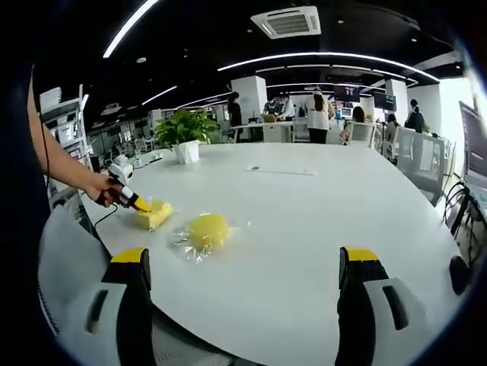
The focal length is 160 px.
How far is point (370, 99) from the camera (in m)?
4.36
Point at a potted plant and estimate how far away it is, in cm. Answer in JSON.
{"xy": [181, 133], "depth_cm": 78.3}
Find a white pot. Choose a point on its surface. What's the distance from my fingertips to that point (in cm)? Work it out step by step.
Where the fingertips would meet: pixel (258, 245), depth ≈ 12.8 cm
White pot: pixel (188, 150), depth ≈ 86.7 cm
Ahead = object depth − fingertip depth = 86.7 − 12.8 = 73.9 cm
Right of the fingertips ≈ -33.3 cm
Down from the fingertips ≈ -22.5 cm
Total distance = √(ahead² + right² + down²) = √(73.9² + (-33.3)² + (-22.5)²) = 84.1 cm
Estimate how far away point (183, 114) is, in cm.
79.2
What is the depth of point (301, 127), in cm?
300.2
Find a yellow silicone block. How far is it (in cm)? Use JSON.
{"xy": [208, 230], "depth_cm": 28.1}
